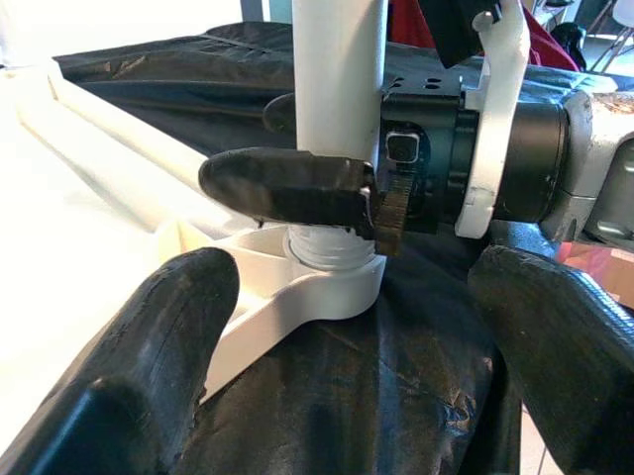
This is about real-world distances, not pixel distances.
[request] For the log: distance between point (169, 384) and point (615, 234)?
[reply] 14.4 cm
[request] For the log: distance between point (350, 400) and point (398, 293)?
[reply] 6.7 cm
[request] For the log: distance between point (443, 362) and point (276, 444)?
[reply] 8.1 cm
